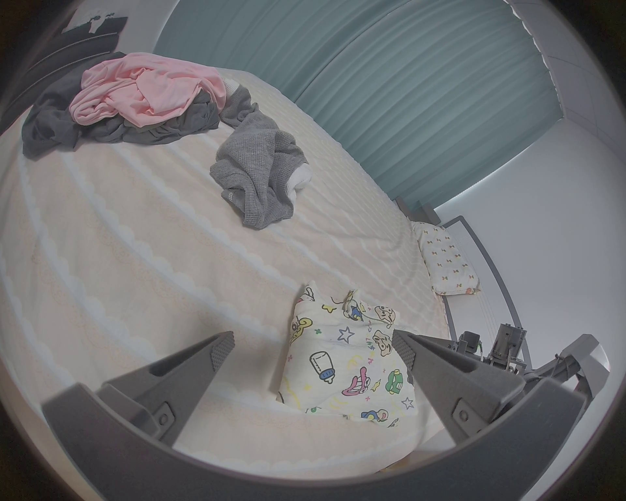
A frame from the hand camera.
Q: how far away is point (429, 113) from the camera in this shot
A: Approx. 93.9 cm.
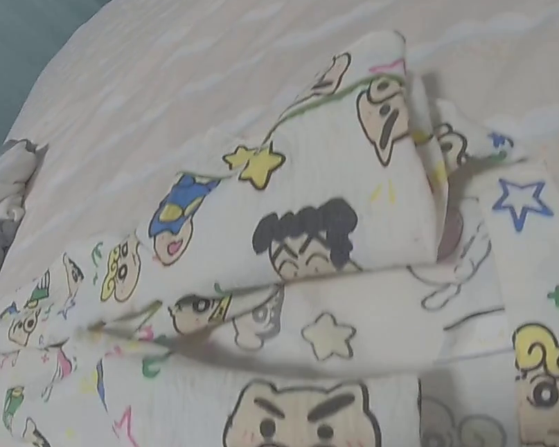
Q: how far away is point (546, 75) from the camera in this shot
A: Approx. 14.3 cm.
